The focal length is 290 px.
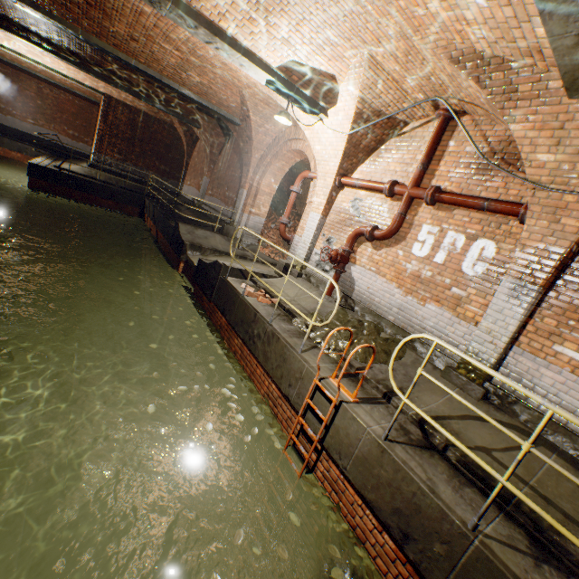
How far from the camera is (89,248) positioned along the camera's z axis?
1603 cm

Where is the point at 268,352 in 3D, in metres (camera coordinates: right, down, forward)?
(-0.38, 1.12, 5.14)

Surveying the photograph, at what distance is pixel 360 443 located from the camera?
11.3 feet

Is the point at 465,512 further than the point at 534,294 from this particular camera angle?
No

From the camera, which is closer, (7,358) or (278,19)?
(278,19)

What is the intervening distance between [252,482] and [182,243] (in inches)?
297

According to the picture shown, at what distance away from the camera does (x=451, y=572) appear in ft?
8.34

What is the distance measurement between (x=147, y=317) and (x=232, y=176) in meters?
7.26

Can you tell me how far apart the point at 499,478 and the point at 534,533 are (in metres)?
1.01

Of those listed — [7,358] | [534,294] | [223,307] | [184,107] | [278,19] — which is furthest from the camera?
[184,107]

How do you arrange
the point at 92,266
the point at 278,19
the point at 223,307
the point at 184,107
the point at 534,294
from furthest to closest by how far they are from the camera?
the point at 92,266 > the point at 184,107 > the point at 223,307 > the point at 278,19 > the point at 534,294

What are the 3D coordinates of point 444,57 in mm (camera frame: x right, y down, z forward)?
(2127, -3181, 3969)

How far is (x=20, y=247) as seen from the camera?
47.5 feet

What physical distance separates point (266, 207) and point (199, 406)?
771 cm

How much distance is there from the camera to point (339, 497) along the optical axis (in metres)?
3.63

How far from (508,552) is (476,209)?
450cm

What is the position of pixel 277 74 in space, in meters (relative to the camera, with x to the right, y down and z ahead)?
(-0.24, -4.27, 5.75)

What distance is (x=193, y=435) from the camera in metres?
7.24

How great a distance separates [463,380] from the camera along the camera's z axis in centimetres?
448

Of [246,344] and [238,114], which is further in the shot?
[238,114]

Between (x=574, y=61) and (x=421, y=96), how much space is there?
2824 millimetres

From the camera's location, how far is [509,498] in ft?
9.72

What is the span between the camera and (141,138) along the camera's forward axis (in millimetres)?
17156
